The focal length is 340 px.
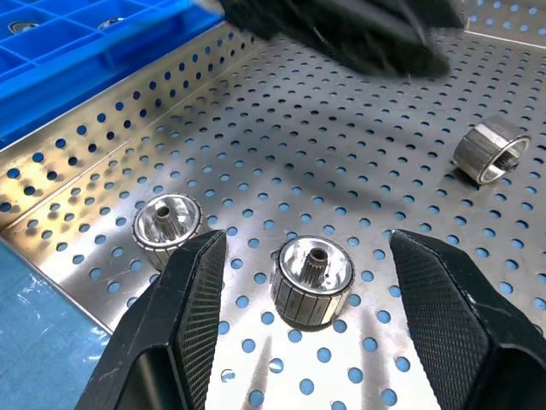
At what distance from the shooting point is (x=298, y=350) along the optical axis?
0.506ft

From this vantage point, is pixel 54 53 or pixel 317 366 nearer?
pixel 317 366

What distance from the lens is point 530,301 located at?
0.165 metres

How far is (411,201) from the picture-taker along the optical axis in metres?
0.210

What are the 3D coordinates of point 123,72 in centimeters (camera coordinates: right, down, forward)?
(-10.2, -9.4, 23.2)

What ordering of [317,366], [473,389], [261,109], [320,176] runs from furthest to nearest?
[261,109] → [320,176] → [317,366] → [473,389]

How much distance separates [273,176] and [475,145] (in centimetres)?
12.6

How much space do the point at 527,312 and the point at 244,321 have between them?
0.139m

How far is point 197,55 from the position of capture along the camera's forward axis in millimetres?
276

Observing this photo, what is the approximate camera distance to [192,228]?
166 millimetres

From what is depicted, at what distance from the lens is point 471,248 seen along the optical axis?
0.606 ft

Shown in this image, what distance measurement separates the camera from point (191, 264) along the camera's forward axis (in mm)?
77

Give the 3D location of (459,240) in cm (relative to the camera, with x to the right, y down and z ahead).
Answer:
(10.8, 1.9, 18.8)

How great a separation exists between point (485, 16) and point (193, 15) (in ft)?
0.955

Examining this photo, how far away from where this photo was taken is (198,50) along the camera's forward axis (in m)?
0.276

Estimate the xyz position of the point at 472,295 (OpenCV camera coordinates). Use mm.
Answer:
(41, 18, 66)

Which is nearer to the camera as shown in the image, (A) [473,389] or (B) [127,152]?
(A) [473,389]

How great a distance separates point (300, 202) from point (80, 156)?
0.497 ft

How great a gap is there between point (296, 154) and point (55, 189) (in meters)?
0.164

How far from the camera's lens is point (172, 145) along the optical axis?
24.5cm

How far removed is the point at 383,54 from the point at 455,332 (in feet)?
0.285

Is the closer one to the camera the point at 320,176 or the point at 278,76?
the point at 320,176

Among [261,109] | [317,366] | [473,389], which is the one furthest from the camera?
[261,109]
